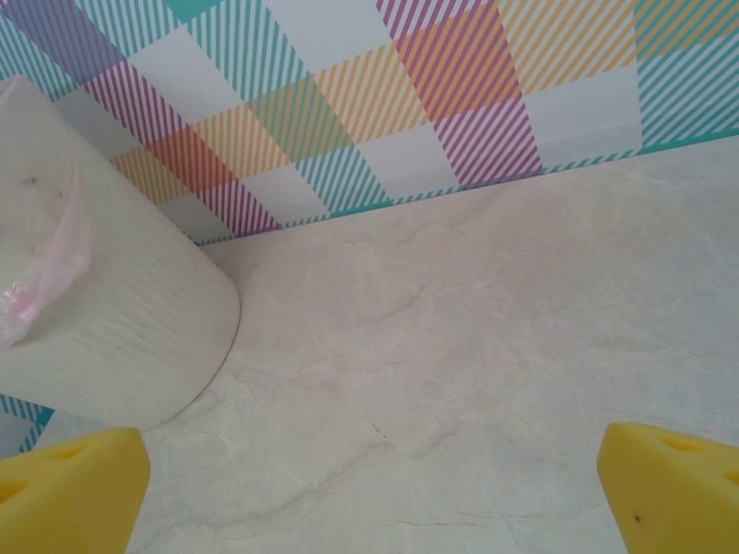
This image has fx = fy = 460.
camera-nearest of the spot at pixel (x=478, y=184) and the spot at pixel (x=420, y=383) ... the spot at pixel (x=420, y=383)
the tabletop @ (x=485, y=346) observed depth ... 37 cm
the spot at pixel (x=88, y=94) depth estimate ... 51 cm
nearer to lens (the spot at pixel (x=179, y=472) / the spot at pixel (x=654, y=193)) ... the spot at pixel (x=654, y=193)
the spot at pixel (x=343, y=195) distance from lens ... 56 cm
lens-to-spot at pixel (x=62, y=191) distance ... 35 cm
